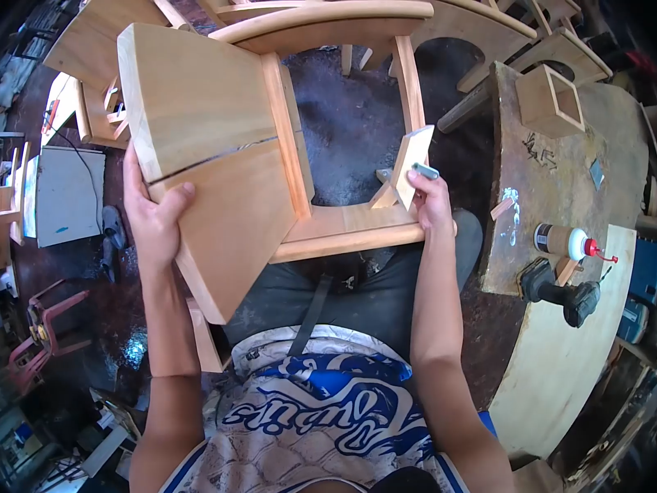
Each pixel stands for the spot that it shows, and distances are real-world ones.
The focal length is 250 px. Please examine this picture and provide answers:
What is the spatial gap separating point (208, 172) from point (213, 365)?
0.95m

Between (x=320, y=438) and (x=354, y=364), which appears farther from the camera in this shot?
(x=354, y=364)

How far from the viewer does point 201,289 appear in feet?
0.89

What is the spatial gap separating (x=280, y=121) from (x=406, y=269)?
1.326ft

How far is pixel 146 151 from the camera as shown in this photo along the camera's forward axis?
193 mm

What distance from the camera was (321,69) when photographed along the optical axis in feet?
3.04

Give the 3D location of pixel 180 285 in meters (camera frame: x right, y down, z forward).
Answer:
(-0.189, 0.048, 0.280)

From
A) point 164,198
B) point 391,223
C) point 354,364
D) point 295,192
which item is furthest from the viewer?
point 295,192

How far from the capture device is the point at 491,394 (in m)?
1.18

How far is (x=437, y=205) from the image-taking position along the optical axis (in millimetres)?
386

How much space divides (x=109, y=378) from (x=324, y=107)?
2.52 metres

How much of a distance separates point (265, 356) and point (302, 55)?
119.5 centimetres

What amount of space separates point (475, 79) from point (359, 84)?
1.639ft

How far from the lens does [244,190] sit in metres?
0.37

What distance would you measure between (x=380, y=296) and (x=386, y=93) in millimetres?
897

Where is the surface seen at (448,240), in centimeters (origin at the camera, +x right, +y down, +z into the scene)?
(20.3, -1.2, 39.2)

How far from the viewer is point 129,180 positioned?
0.627 ft

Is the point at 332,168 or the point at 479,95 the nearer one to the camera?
the point at 479,95

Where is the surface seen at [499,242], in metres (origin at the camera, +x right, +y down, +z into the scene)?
(0.394, -0.013, 0.486)

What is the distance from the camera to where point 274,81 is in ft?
1.44

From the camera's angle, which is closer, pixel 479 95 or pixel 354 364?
pixel 354 364

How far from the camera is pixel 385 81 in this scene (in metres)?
0.92

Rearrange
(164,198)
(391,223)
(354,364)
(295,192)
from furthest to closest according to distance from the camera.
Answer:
(295,192), (391,223), (354,364), (164,198)
